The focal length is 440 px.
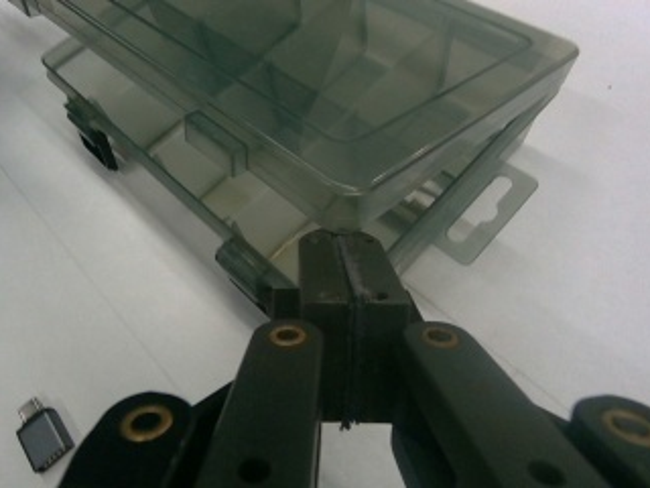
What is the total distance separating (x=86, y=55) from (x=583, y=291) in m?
0.24

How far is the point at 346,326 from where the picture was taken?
0.08 metres

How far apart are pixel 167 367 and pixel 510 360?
131 millimetres

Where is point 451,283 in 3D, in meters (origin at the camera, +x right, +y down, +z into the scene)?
(0.050, 0.016, 0.179)

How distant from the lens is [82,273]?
0.20m

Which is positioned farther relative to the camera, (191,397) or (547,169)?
(547,169)

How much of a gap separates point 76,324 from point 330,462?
123mm

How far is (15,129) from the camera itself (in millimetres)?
245

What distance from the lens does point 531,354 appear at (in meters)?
0.17

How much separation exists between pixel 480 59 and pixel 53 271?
212 mm

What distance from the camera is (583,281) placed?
175 mm

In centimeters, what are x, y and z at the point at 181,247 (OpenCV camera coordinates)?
(-6.6, 0.1, 19.9)

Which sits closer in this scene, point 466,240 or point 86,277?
point 466,240

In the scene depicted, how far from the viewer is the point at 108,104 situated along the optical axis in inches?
7.63

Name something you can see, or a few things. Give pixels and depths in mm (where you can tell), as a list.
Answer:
- adapter (45,438): 158 mm
- box (303,92)

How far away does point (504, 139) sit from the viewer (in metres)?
0.16

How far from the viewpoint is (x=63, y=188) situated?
0.22m

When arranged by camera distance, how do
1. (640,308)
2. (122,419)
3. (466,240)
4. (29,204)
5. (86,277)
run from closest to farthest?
(122,419) < (466,240) < (640,308) < (86,277) < (29,204)
